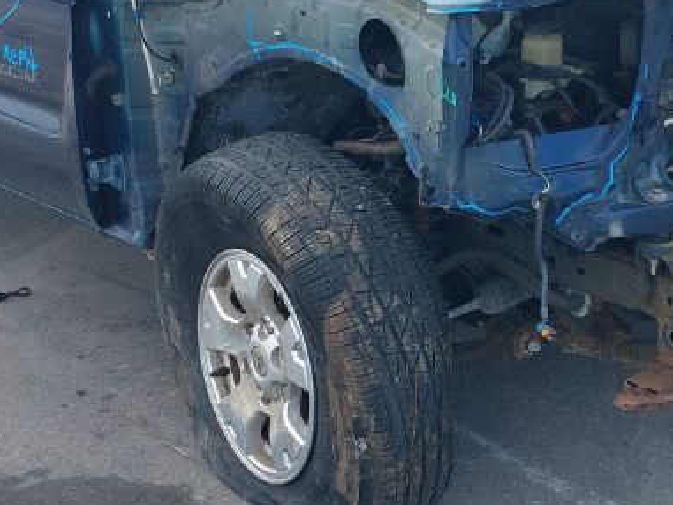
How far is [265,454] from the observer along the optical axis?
10.5 feet

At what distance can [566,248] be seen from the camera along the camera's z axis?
9.60ft

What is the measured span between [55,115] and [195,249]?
26.8 inches

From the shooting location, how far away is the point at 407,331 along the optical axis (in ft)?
9.13

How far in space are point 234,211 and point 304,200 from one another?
0.19 m

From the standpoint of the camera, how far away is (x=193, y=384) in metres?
3.33

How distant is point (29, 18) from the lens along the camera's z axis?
11.5 feet

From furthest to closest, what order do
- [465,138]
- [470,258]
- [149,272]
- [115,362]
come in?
[149,272] → [115,362] → [470,258] → [465,138]

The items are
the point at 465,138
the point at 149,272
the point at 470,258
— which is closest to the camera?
the point at 465,138

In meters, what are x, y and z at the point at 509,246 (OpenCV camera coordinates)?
(0.42, -0.01, 3.04)

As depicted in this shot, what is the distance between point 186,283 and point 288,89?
0.57 meters

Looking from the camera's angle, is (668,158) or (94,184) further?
(94,184)

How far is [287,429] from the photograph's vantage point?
3.09 m

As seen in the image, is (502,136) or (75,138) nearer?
(502,136)

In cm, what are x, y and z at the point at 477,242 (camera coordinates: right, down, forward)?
(35, -2, 315)

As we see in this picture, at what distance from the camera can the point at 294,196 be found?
2.86m

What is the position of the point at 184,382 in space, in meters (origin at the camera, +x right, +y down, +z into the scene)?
(-0.39, 0.33, 3.36)

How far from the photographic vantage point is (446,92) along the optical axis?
254 centimetres

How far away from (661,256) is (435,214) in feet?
2.33

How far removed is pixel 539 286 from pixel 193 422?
998 millimetres

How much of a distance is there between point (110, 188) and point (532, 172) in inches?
55.3

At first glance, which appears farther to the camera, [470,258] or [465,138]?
[470,258]

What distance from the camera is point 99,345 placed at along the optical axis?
430cm
